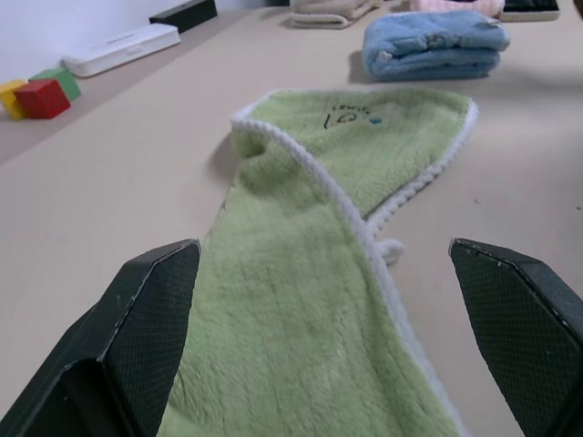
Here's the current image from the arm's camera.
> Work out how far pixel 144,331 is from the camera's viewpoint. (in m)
Around 0.067 m.
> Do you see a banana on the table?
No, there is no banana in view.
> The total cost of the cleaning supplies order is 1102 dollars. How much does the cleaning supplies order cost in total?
1102 dollars
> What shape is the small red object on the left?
A cube
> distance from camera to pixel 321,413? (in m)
Around 0.145 m.
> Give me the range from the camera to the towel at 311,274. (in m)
Around 0.198 m.
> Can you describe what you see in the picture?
A partly folded green towel with a pale border lies on a light surface between two dark gripper fingers, with more folded cloths, colored blocks and a white box farther back.
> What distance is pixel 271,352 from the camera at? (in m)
Around 0.165 m.
